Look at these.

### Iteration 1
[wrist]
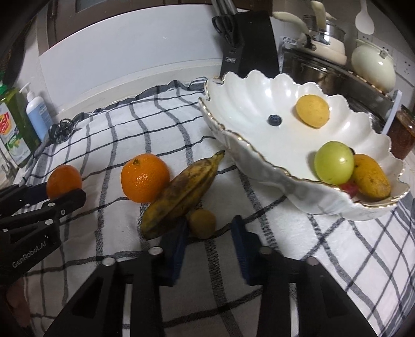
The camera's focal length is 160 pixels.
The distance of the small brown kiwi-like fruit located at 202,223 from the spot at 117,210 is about 0.088 m.

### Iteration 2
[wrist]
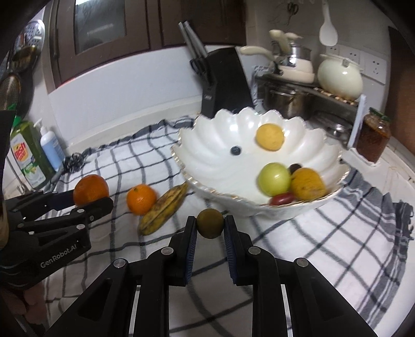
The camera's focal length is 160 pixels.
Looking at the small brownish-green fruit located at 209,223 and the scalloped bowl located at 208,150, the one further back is the scalloped bowl.
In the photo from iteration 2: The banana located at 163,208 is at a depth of 0.201 m.
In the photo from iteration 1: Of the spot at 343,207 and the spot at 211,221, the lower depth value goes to the spot at 343,207.

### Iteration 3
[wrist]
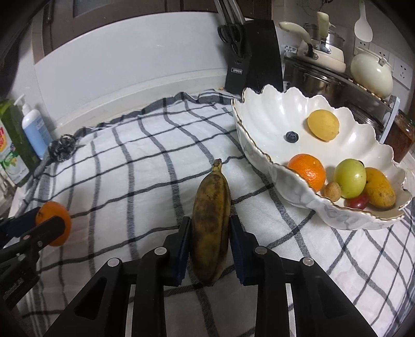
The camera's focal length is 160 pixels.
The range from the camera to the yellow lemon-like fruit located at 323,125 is 0.205 m.
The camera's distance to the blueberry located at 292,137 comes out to 0.215 m.

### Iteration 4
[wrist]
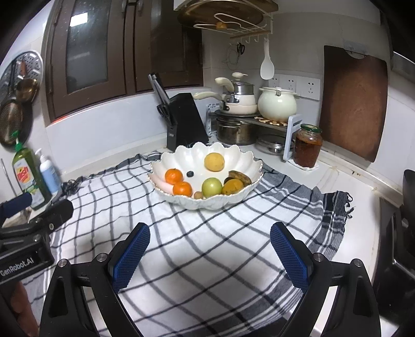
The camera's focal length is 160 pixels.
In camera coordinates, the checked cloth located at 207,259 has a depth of 0.248 m.
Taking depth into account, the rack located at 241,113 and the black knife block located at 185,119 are 0.229 m apart.
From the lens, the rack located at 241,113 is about 0.616 m away.

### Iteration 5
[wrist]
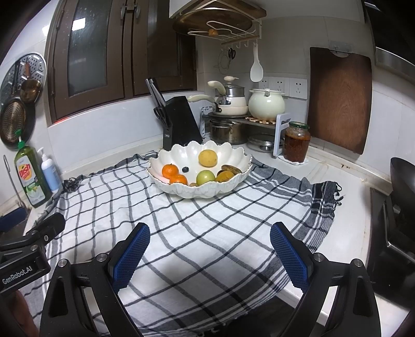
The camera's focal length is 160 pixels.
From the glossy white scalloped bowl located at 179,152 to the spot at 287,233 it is 0.482 m.
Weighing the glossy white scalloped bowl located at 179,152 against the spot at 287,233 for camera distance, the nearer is the spot at 287,233.
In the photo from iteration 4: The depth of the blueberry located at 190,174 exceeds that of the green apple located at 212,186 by 0.098 m.
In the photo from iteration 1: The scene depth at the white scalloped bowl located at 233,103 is 0.210 m.
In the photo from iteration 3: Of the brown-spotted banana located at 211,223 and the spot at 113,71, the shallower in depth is the brown-spotted banana located at 211,223.
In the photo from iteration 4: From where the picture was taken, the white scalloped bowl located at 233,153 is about 0.487 m away.
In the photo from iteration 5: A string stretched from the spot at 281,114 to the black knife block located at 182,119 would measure 0.393 m.
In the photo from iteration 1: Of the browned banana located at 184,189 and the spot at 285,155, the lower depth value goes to the browned banana located at 184,189.
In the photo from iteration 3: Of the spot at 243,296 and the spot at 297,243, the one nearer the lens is the spot at 243,296.
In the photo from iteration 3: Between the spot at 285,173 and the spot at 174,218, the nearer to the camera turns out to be the spot at 285,173.
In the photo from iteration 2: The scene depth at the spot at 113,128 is 0.428 m.
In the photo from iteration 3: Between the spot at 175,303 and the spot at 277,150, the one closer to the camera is the spot at 175,303.
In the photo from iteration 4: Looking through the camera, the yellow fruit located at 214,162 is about 0.450 m away.
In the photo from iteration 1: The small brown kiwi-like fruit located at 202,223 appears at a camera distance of 0.114 m.
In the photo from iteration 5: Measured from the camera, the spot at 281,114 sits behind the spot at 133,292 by 0.336 m.
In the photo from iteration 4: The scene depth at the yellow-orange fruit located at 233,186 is 0.331 m.
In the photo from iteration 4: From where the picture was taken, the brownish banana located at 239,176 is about 0.388 m away.
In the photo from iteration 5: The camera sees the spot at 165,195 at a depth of 0.398 m.
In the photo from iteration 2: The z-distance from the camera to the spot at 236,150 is 0.301 m.
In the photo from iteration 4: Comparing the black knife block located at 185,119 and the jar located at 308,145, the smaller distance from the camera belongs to the jar.
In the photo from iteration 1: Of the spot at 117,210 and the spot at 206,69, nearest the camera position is the spot at 117,210.
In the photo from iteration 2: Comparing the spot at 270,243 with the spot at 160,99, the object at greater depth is the spot at 160,99.
